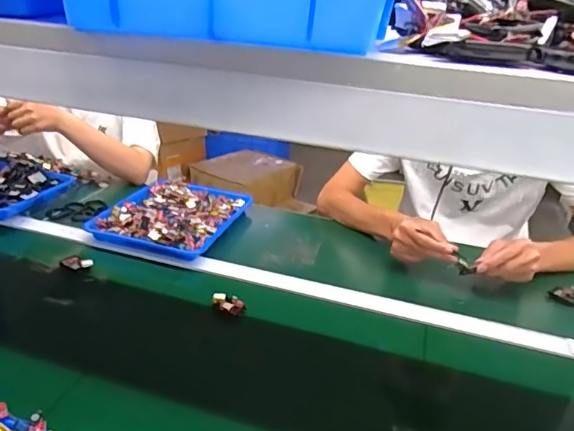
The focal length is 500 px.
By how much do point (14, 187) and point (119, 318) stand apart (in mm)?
582

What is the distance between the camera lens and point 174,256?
0.869 m

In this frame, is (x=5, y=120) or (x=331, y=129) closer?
(x=331, y=129)

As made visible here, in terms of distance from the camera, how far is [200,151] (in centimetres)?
262.1

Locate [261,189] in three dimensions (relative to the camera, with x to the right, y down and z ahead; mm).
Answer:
(-124, -118, 2350)

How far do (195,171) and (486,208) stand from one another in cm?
173.9

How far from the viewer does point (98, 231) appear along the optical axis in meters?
0.886

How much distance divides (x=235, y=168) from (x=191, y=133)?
320 millimetres

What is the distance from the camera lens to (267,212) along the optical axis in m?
1.122

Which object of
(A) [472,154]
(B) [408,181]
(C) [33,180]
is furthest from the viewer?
(B) [408,181]

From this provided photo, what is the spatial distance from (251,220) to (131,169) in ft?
1.026

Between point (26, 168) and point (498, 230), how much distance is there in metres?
1.036

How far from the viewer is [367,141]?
1.041ft

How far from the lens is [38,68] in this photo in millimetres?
351

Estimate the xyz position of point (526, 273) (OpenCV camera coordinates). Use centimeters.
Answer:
(38.2, 9.4, 84.6)

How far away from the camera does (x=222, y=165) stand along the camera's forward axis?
2.552 metres

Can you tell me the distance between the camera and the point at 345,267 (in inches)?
43.73

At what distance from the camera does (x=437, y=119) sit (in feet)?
0.975

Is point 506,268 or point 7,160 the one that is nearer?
point 506,268

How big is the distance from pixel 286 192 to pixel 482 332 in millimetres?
1803

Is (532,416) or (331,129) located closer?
(331,129)

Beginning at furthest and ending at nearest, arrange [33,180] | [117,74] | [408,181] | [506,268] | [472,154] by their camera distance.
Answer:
[408,181] > [33,180] > [506,268] > [117,74] > [472,154]

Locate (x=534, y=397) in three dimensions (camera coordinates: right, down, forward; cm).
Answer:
(49.8, 37.1, 105.6)
